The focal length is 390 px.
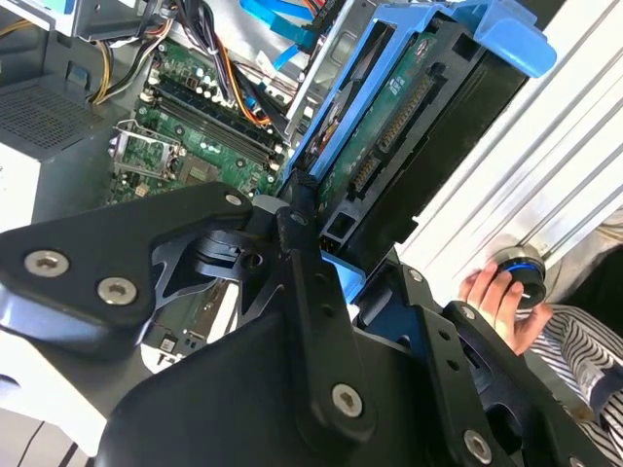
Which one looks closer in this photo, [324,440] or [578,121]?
[324,440]

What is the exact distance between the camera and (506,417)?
9.6 cm

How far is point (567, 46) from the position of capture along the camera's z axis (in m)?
0.37

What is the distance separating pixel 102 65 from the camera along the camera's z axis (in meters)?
0.41

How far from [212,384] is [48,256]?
0.122ft

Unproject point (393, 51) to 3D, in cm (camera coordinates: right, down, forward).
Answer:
(2.8, -6.0, 12.7)

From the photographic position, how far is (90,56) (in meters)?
0.40

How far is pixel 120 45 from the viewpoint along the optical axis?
0.32 m

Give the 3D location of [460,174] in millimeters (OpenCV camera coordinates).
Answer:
(175, -65, 446)

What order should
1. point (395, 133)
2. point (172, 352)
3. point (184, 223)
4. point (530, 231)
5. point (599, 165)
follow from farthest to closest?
point (530, 231), point (599, 165), point (172, 352), point (395, 133), point (184, 223)

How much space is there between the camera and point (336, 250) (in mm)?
131

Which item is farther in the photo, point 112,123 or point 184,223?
point 112,123

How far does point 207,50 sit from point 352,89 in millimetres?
223

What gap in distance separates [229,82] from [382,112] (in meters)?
0.26

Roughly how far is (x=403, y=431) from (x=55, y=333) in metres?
0.06

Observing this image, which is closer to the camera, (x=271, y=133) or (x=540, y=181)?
(x=271, y=133)

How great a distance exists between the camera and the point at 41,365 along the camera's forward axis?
0.06 meters

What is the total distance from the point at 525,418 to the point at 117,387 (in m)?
0.09

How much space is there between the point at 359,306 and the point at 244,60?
1.005 feet

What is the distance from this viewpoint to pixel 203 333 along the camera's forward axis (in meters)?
0.44

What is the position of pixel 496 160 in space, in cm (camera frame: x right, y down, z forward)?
(21.1, -8.0, 43.3)

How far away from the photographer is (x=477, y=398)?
0.265ft

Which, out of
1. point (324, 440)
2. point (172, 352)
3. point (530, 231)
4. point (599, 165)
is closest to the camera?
point (324, 440)
